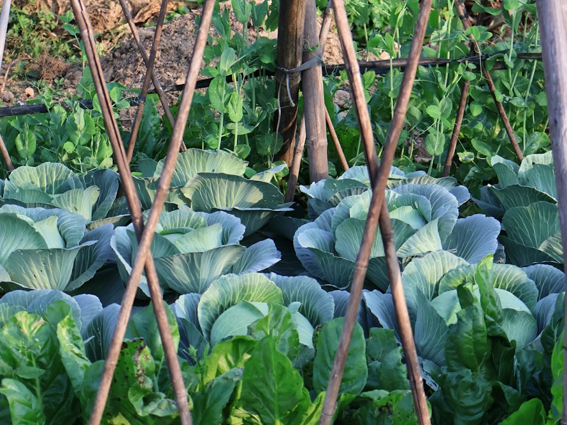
Going straight from the leafy green plant near (408, 224) to the wooden stake in soil near (458, 10) covers 1.1 m.
Between the surface at (427, 229) and the surface at (423, 322), the distance is 0.3 m.
The 3D distance between the surface at (452, 234) and the surface at (4, 193) comes to 1.2 m.
Of the leafy green plant near (408, 224) and the wooden stake in soil near (458, 10), the one farther from the camera is the wooden stake in soil.
